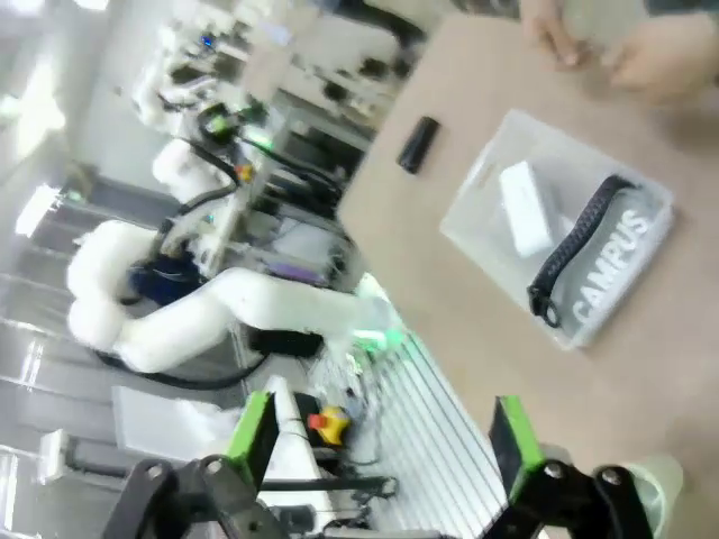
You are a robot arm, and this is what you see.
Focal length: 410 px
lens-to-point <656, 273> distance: 35.7 cm
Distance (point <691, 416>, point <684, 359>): 5.9 cm
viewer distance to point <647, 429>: 33.0 cm
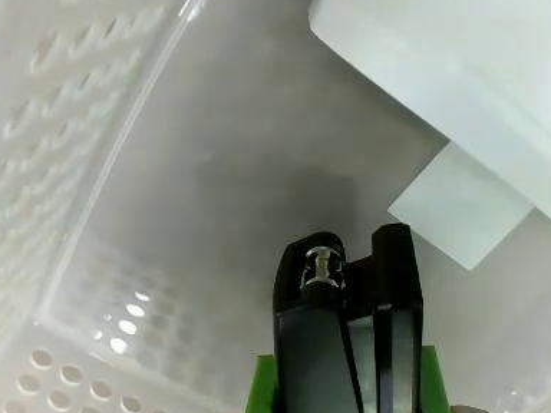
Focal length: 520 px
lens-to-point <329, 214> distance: 15.6 cm
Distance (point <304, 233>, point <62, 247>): 8.1 cm
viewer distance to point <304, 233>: 15.9 cm
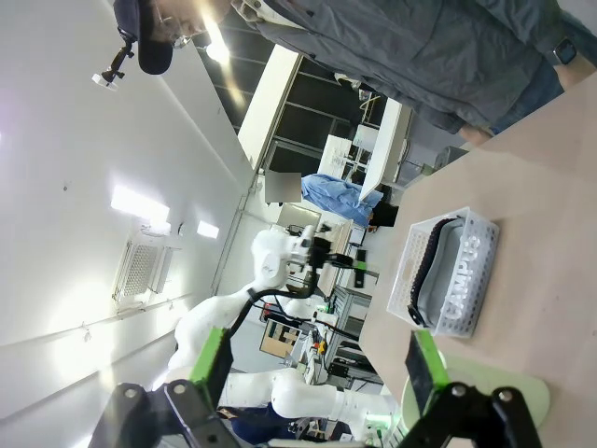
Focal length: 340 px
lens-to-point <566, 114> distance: 35.8 cm
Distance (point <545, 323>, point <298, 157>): 454.1 cm
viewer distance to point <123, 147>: 206.4 cm
